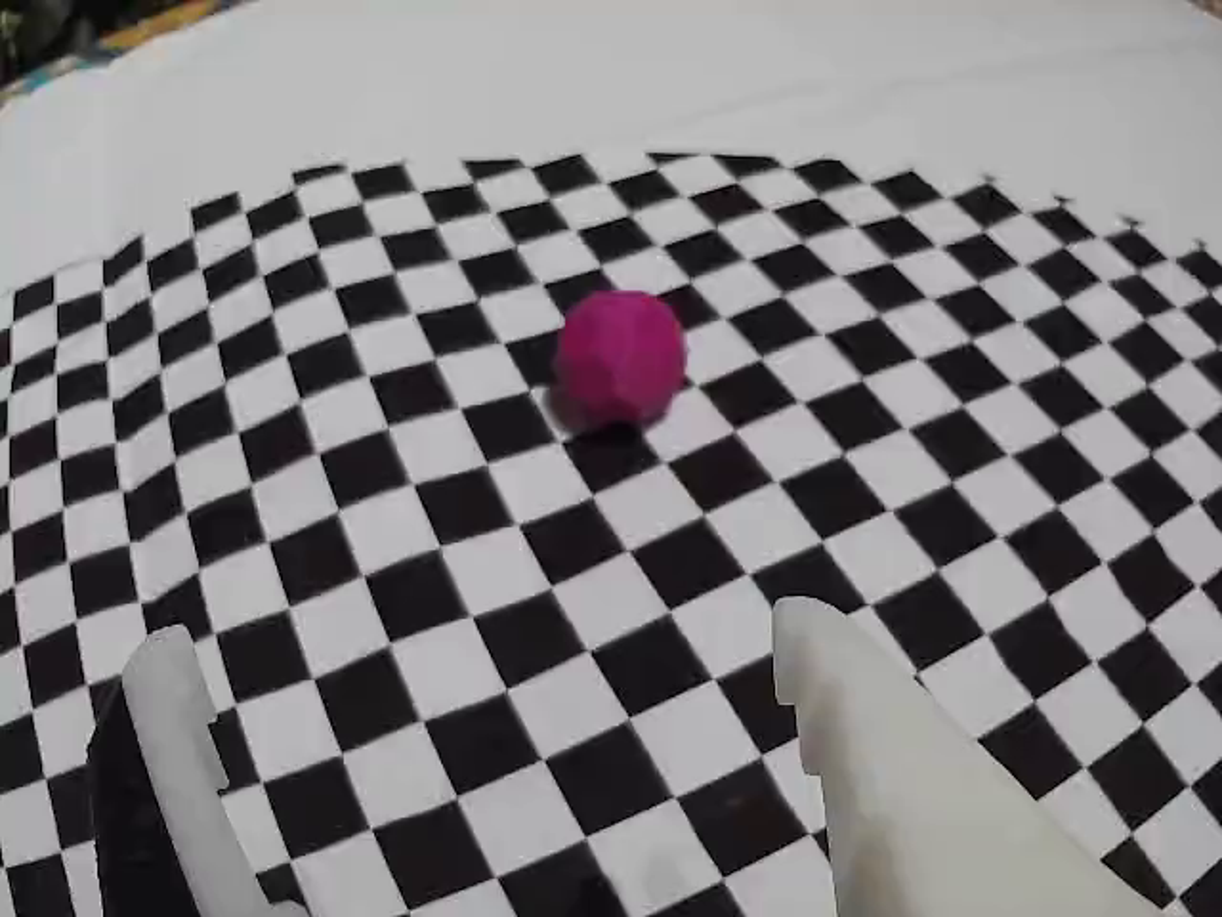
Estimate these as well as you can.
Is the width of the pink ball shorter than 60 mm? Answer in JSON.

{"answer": true}

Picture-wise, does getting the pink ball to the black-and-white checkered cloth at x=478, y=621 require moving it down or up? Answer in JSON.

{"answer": "down"}

